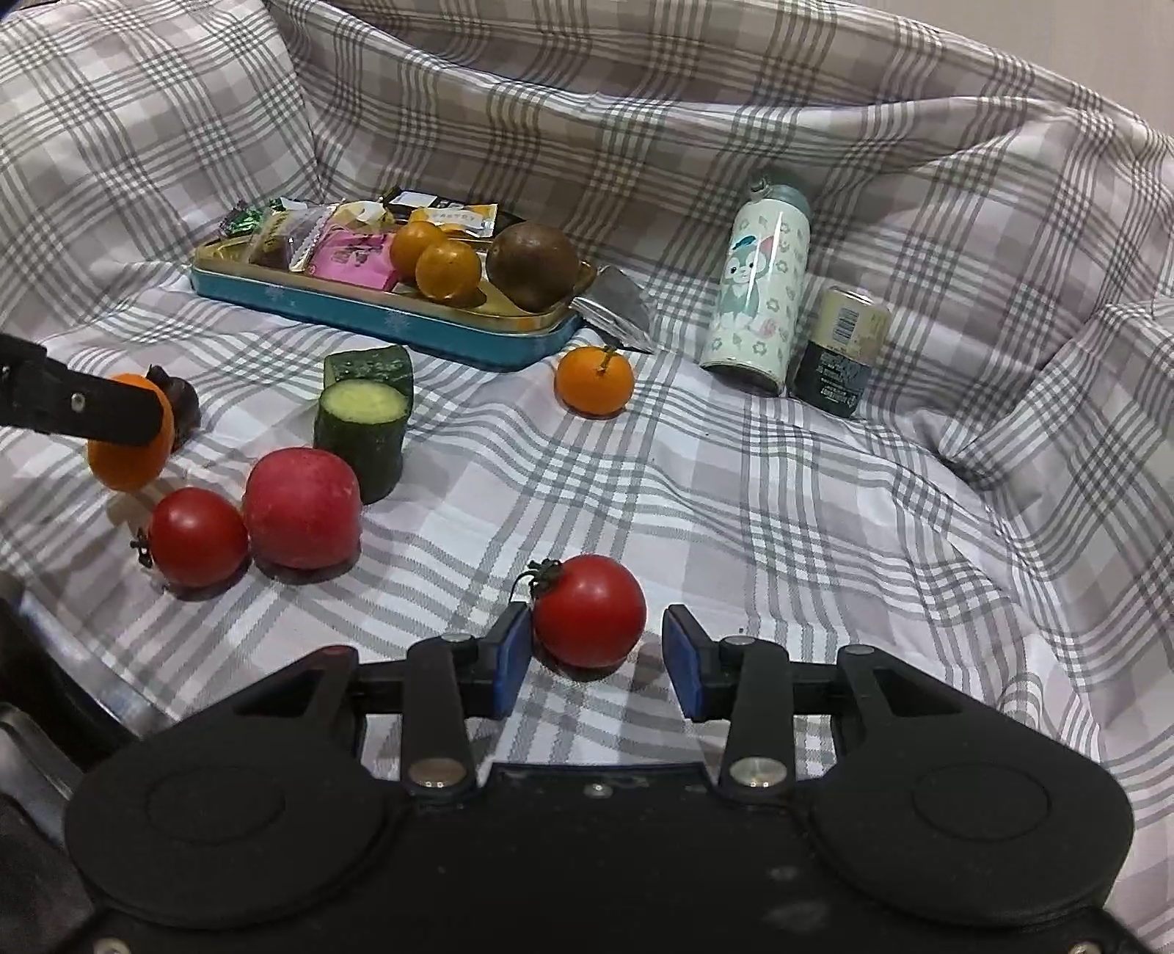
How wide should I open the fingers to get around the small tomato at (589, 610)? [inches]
1.1 in
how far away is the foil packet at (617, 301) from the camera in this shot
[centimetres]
38.8 cm
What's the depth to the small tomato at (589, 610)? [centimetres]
13.6 cm
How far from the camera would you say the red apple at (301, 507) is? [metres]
0.151 m
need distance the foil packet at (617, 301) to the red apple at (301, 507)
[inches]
11.6 in
